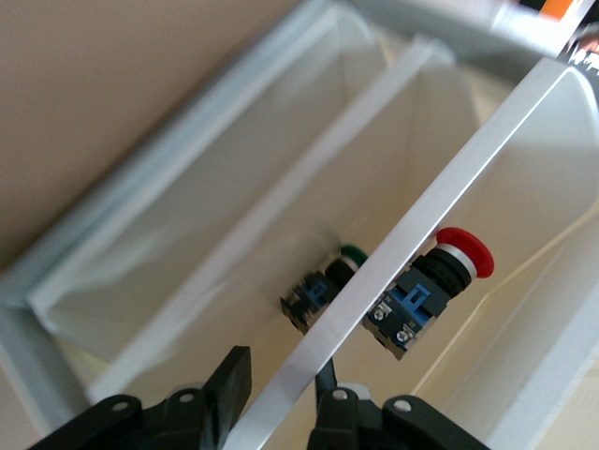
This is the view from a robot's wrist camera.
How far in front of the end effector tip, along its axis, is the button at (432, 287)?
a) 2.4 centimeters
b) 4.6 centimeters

b

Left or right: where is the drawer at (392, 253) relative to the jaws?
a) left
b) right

b

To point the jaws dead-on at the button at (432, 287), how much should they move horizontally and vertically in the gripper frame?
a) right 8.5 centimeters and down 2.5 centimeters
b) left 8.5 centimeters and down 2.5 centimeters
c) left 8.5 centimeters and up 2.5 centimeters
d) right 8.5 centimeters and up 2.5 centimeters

d

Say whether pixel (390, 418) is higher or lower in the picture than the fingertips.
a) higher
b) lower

b

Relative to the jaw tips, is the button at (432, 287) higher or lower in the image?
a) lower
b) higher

b

